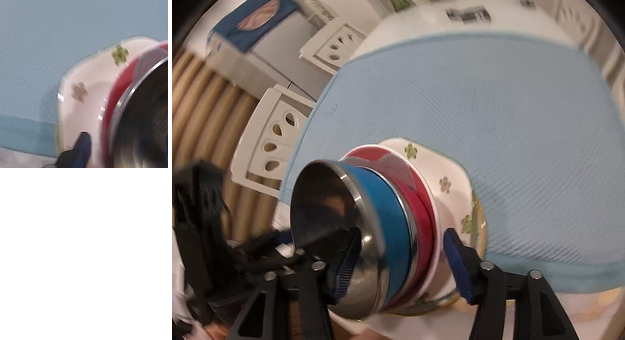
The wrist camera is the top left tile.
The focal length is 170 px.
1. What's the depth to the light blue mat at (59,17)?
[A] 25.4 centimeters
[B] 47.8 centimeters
A
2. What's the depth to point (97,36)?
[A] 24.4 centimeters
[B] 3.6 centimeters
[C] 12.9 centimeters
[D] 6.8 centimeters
A
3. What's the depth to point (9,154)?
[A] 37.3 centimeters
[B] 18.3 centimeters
B
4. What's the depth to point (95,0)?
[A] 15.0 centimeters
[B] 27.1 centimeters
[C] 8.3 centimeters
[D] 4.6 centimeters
B
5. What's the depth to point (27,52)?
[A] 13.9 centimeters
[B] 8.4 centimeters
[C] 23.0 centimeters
C
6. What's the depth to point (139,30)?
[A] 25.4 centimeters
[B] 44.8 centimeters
A
